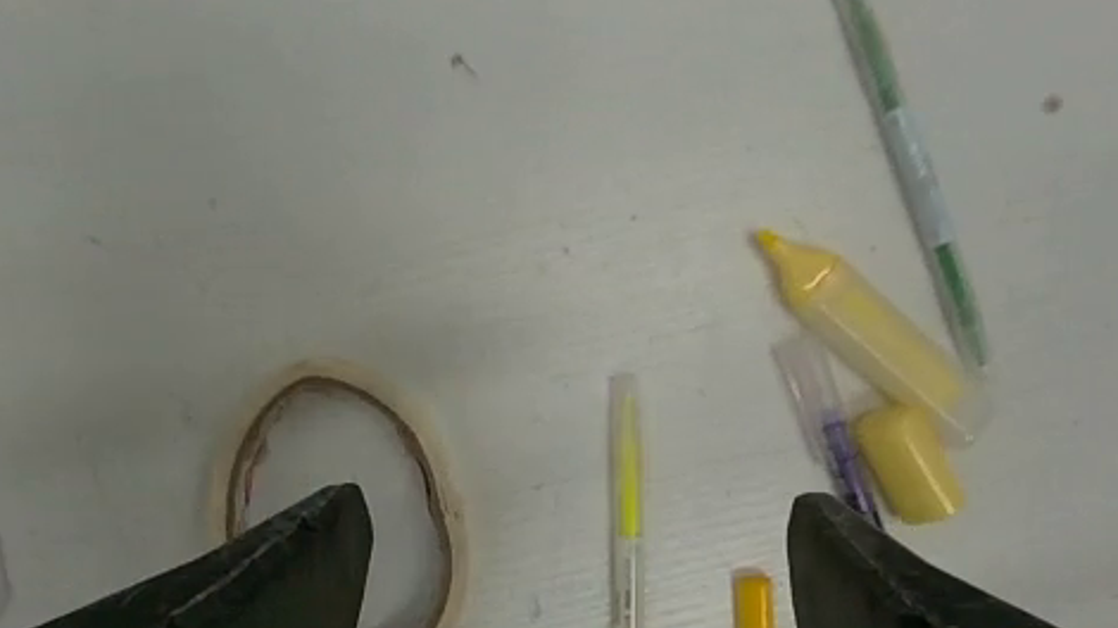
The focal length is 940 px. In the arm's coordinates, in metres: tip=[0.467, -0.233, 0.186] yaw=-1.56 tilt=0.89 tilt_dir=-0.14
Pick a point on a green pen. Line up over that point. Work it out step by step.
Green pen: pixel (867, 41)
Where the gripper would land: (505, 452)
Gap right in the picture ≈ 0.121 m
Gap up in the picture ≈ 0.139 m
Picture right, in the arm's axes = (cos(yaw), sin(yaw)) = (cos(-1.56), sin(-1.56)) = (0.011, -1.000)
Picture up, in the arm's axes = (-sin(yaw), cos(yaw)) = (1.000, 0.011)
Move = gap right × picture right + gap up × picture up = 0.121 × (0.011, -1.000) + 0.139 × (1.000, 0.011) = (0.140, -0.119) m
Target = tip + move = (0.467, -0.233) + (0.140, -0.119) = (0.607, -0.352) m
Length of the move = √(0.140² + (-0.119)²) = 0.184 m
Lined up before moving (within 0.02 m)? 0.184 ≥ 0.02, so no
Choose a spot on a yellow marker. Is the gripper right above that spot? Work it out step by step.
Yellow marker: pixel (828, 296)
Where the gripper would land: (505, 452)
Gap right in the picture ≈ 0.106 m
Gap up in the picture ≈ 0.052 m
Picture right, in the arm's axes = (cos(yaw), sin(yaw)) = (cos(-1.56), sin(-1.56)) = (0.011, -1.000)
Picture up, in the arm's axes = (-sin(yaw), cos(yaw)) = (1.000, 0.011)
Move = gap right × picture right + gap up × picture up = 0.106 × (0.011, -1.000) + 0.052 × (1.000, 0.011) = (0.053, -0.105) m
Target = tip + move = (0.467, -0.233) + (0.053, -0.105) = (0.520, -0.338) m
Length of the move = √(0.053² + (-0.105)²) = 0.118 m
Lined up (within 0.02 m)? 0.118 ≥ 0.02, so no
